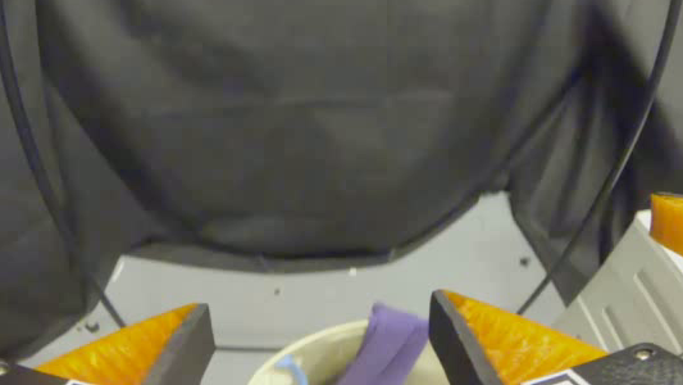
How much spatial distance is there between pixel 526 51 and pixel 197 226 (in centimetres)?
120.5

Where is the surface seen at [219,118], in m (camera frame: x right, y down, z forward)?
(-0.311, -0.207, 0.996)

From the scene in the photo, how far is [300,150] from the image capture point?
3.677 ft

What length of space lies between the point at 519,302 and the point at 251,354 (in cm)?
84.8

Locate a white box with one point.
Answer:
(638, 297)

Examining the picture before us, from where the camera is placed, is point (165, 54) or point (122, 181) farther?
point (122, 181)

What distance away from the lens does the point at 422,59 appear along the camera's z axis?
3.288 feet

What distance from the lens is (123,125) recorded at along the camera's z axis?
0.949 meters

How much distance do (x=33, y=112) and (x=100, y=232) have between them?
0.497 metres

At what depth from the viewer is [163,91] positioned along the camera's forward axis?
91.0 centimetres

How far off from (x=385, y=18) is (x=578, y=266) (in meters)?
1.125

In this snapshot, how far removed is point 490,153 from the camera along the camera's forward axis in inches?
52.22

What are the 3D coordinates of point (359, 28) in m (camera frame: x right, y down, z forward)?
(0.049, -0.441, 0.909)

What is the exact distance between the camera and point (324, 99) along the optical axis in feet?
3.347

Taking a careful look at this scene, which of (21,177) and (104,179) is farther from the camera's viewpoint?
(104,179)

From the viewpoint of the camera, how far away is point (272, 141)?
1081mm

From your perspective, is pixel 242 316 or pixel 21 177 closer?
pixel 21 177

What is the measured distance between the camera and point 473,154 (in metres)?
1.310
